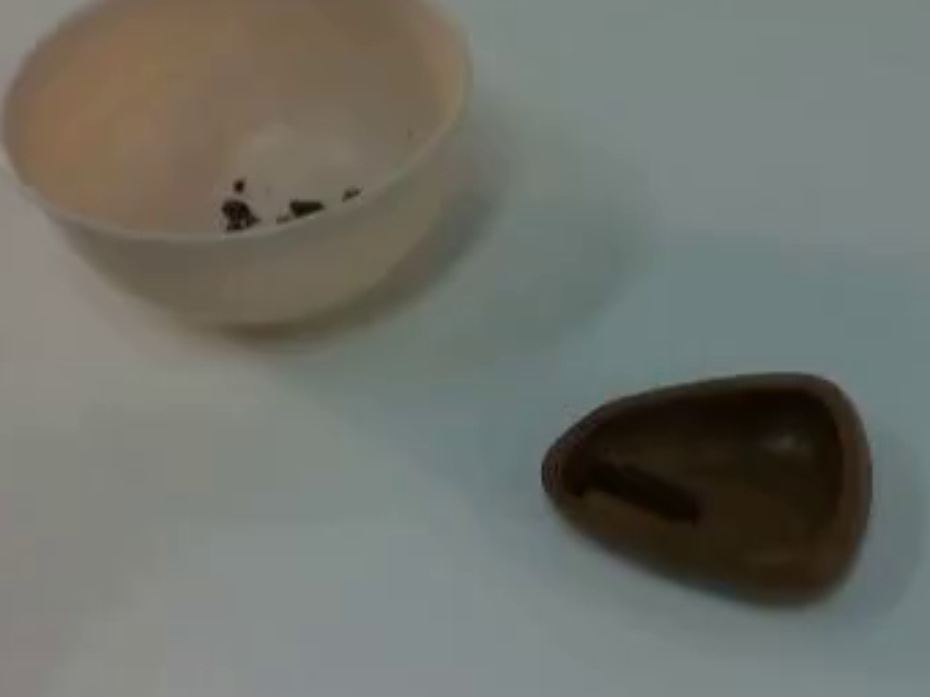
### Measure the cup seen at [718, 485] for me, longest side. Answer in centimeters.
9.4

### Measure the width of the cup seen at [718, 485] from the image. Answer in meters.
0.062

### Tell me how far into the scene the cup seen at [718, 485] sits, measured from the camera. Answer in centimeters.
49.5

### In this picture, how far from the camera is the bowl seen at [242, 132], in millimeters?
594

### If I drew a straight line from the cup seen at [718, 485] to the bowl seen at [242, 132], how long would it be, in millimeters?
227

